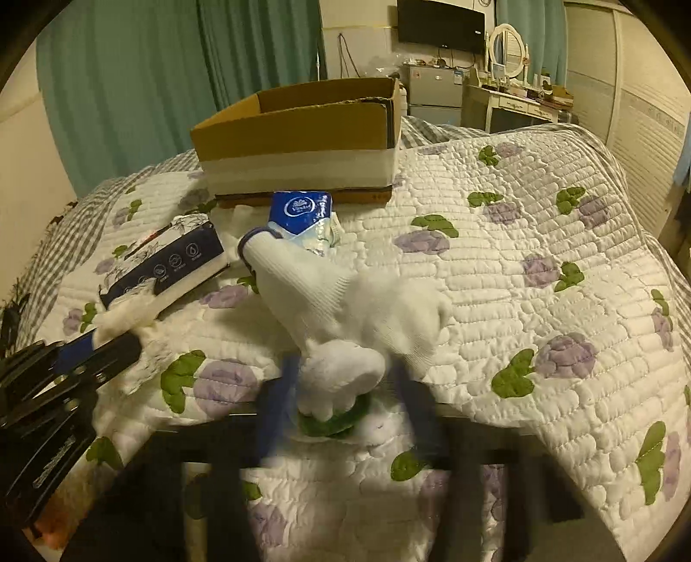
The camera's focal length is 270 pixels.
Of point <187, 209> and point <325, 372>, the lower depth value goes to point <325, 372>.
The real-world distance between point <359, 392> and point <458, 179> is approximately 285 mm.
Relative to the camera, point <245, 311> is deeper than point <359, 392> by 75 mm.
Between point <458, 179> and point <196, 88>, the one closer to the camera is point <458, 179>.
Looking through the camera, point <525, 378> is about 132 mm away.
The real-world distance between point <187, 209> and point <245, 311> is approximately 216 mm.
